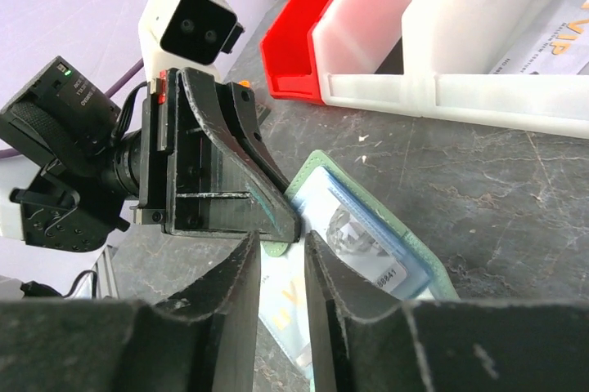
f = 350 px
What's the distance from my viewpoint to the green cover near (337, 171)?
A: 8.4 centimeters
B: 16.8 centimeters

B

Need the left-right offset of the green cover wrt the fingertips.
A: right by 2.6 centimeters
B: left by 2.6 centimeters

A

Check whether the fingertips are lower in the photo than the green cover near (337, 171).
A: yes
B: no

A

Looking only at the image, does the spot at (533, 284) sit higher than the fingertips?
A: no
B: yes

A

